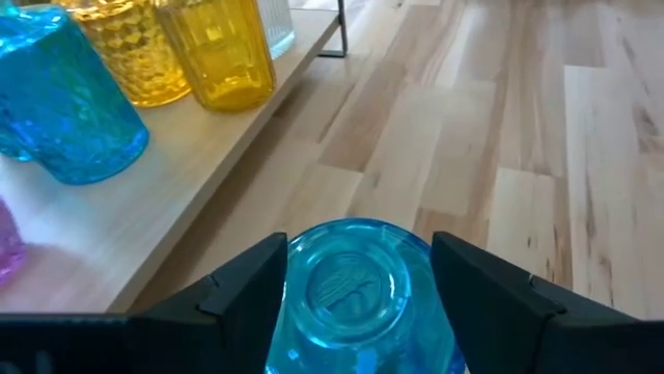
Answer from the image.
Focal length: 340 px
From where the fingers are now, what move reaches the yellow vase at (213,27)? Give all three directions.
Left by 8.5 cm, then up by 7.9 cm, then forward by 12.9 cm
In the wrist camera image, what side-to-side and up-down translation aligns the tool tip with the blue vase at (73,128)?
Left by 15.9 cm, then up by 2.4 cm
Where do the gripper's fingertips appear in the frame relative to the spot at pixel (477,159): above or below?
Below
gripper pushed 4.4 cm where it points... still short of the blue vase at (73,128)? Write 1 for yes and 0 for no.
1
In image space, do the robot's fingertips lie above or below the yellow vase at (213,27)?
Below
